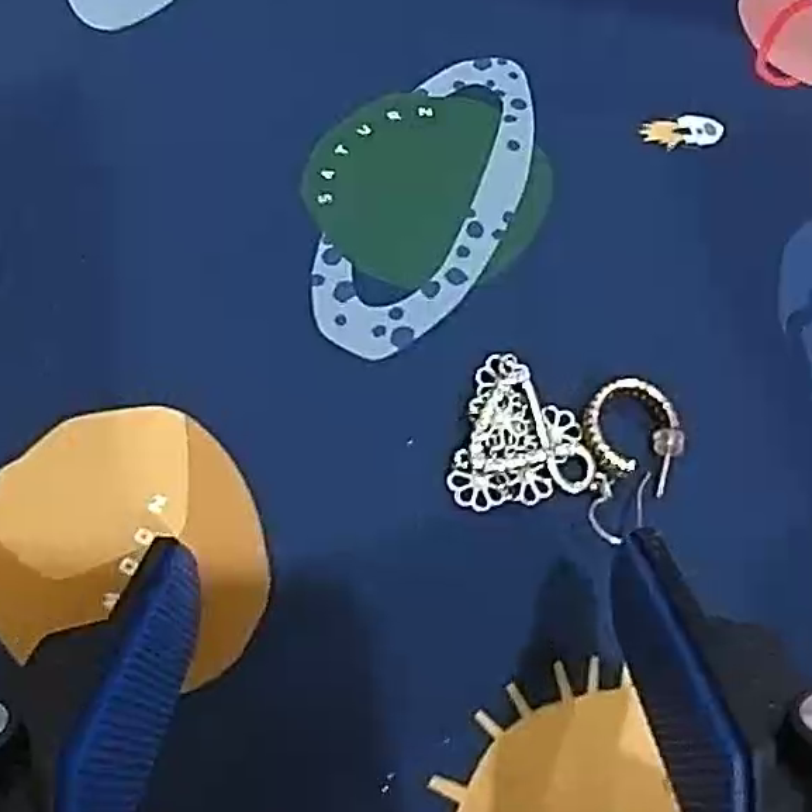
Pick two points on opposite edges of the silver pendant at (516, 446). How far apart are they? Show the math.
True size: about 2.6 cm
Edge pixels: (498, 353), (528, 504)
Size in pixels = sqrt((528 - 498)^2 + (504 - 353)^2) = 154 px
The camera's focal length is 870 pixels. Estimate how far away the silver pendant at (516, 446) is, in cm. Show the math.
Distance from the camera = focal length * true size / size in pixels = 870 * 2.6 / 154 = 14.7 cm
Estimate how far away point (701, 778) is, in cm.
7.8
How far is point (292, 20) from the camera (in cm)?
17.6
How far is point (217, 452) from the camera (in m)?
0.134
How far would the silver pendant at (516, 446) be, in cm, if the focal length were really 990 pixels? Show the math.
Distance from the camera = focal length * true size / size in pixels = 990 * 2.6 / 154 = 16.7 cm
